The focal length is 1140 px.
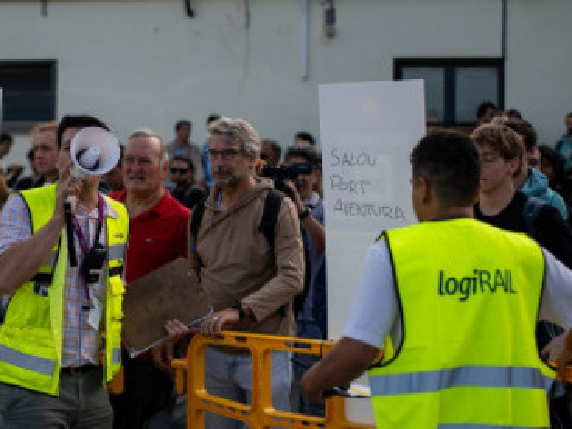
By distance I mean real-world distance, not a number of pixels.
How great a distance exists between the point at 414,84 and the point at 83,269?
4.72 ft

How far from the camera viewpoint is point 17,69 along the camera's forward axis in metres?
17.2

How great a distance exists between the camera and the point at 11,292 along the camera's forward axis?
4.22m

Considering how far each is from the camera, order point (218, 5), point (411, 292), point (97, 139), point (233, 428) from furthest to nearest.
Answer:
point (218, 5) → point (233, 428) → point (97, 139) → point (411, 292)

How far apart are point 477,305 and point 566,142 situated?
11794mm

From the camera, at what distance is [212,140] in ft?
17.1

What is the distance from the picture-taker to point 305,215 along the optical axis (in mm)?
6009

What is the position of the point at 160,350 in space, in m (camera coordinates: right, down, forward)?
(-0.54, 0.59, 4.92)

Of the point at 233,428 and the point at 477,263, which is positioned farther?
the point at 233,428

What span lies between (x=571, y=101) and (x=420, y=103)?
39.7 ft

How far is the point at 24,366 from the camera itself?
166 inches

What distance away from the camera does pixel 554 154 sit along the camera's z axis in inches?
333

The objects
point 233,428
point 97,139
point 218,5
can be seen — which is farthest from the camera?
point 218,5

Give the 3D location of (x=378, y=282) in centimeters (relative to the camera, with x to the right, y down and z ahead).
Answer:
(26, 19, 320)

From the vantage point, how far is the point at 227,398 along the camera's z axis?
16.8ft

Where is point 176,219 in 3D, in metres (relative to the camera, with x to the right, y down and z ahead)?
(-0.53, 0.03, 5.51)

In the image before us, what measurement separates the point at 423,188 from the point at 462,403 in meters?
0.63

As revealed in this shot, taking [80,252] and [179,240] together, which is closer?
[80,252]

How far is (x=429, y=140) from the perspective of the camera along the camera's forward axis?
11.1 ft

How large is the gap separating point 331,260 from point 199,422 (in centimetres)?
87

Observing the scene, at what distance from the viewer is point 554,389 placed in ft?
15.9

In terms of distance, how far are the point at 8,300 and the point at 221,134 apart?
4.41 ft

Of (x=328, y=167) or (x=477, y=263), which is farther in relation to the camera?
(x=328, y=167)
